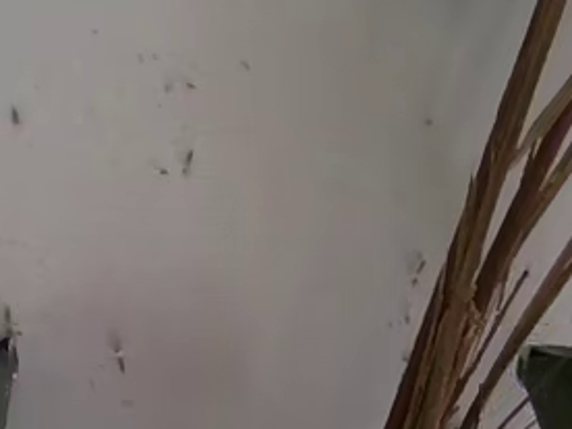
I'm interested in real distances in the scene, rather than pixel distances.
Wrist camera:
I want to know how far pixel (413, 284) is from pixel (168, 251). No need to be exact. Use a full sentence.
distance from pixel (413, 284) to pixel (168, 251) is roughly 0.03 m

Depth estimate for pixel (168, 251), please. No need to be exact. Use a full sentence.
Seen from the camera, pixel (168, 251) lies at a depth of 0.11 m.

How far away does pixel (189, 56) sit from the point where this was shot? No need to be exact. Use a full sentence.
The distance between the camera and pixel (189, 56) comes out to 0.11 m.

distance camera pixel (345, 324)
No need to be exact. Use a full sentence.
Pixel (345, 324) is at a depth of 0.11 m.

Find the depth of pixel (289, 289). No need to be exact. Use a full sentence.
Seen from the camera, pixel (289, 289) lies at a depth of 0.11 m.

